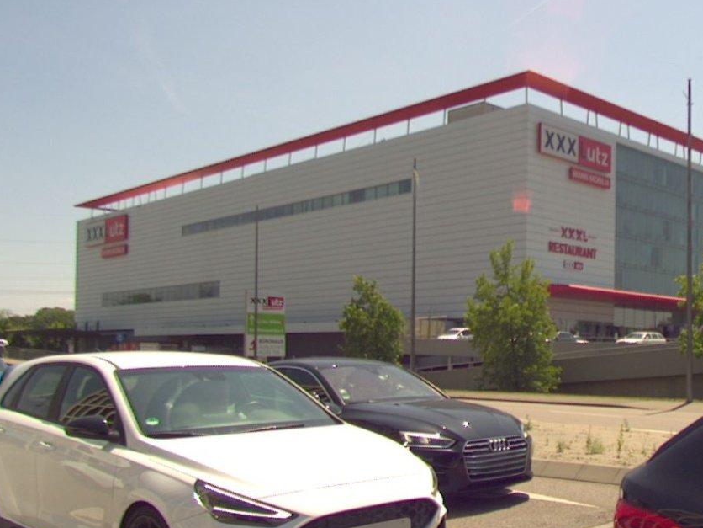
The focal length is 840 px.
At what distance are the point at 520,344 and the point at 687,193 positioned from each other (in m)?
14.1

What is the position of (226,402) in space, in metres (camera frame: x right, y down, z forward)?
(-0.93, 1.03, 6.56)

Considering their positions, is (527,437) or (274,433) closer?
(274,433)

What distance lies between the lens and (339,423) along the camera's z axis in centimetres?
593

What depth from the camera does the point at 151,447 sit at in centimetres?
484

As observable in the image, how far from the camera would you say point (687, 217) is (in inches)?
1151

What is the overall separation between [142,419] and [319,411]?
4.23 ft

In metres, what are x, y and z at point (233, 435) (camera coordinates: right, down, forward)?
(-0.68, 0.99, 5.07)

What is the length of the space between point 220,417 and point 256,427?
4.65ft

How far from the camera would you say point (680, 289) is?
33.6 meters

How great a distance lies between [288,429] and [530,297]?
125 feet

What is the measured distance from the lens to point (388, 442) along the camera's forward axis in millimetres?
5318

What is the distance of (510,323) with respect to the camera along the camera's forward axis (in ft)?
134

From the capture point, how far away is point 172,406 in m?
7.53

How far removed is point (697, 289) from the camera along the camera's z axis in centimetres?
3384

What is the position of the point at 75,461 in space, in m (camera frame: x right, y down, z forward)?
(-1.64, 1.17, 5.32)

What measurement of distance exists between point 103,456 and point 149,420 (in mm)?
331

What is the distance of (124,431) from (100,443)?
26 cm

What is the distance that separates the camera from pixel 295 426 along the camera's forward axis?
5458mm
